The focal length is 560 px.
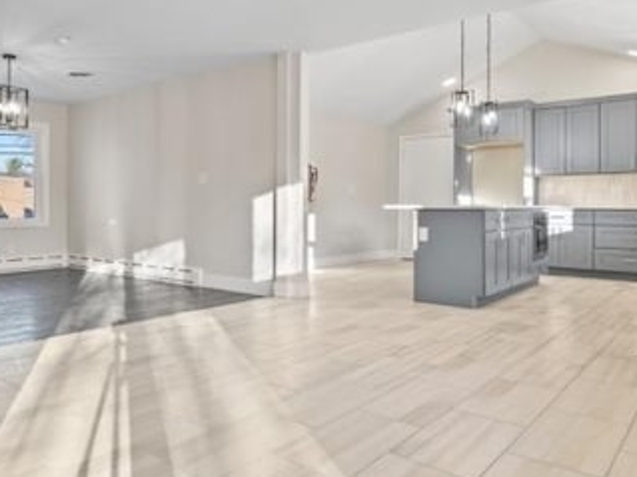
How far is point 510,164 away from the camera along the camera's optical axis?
9.76 metres

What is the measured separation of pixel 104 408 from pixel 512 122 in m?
8.03

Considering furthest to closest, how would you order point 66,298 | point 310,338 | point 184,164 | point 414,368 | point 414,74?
1. point 414,74
2. point 184,164
3. point 66,298
4. point 310,338
5. point 414,368

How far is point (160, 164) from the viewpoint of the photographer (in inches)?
263

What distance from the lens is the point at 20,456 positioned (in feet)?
6.32

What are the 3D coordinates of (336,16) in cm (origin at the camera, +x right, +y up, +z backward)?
(13, 184, -456)

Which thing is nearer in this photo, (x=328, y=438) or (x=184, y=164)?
(x=328, y=438)

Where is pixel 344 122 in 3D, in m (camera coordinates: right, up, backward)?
(0.39, 1.99, -9.54)

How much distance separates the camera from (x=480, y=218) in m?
5.39

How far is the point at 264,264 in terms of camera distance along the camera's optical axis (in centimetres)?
581

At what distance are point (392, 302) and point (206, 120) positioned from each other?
2.82 meters

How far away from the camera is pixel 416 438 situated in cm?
233

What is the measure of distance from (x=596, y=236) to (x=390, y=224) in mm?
3518

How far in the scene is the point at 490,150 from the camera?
32.4ft

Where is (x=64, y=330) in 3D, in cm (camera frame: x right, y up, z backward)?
(-184, -66, -386)

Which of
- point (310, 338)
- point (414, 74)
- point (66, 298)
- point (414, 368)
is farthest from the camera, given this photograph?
point (414, 74)

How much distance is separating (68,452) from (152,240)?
5.02 m

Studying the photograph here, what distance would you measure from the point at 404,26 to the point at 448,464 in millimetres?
3825

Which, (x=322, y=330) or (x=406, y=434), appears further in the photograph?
(x=322, y=330)

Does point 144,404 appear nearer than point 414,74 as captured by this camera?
Yes

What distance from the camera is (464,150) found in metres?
9.84

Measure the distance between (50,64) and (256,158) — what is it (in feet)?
8.14

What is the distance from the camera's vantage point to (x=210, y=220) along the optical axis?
20.3 feet
